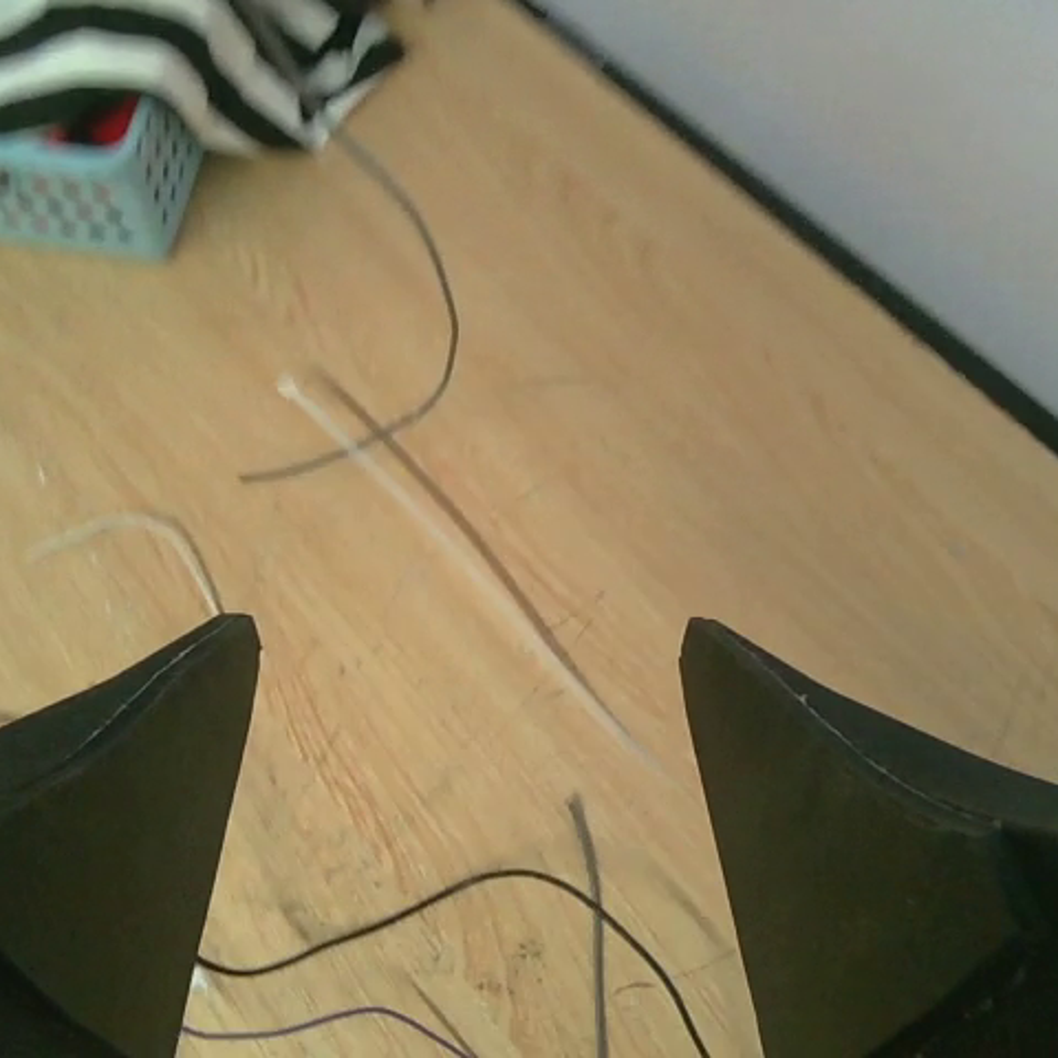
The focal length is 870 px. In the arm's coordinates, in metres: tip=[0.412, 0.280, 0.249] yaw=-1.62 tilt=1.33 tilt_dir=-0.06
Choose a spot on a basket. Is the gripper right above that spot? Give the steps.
Basket: pixel (109, 199)
Spot straight below the gripper: (476, 820)
Offset right in the image ≈ -0.175 m
Offset up in the image ≈ 0.272 m
Image right, in the arm's axes = (cos(yaw), sin(yaw)) = (cos(-1.62), sin(-1.62)) = (-0.049, -0.999)
Image up, in the arm's axes = (-sin(yaw), cos(yaw)) = (0.999, -0.049)
Move = offset right · image right + offset up · image up = -0.175 · (-0.049, -0.999) + 0.272 · (0.999, -0.049) = (0.280, 0.161) m
Goal = tip + move = (0.412, 0.280) + (0.280, 0.161) = (0.692, 0.441) m
Distance to move = √(0.280² + 0.161²) = 0.323 m
Lined up (within 0.02 m)? 0.323 ≥ 0.02, so no
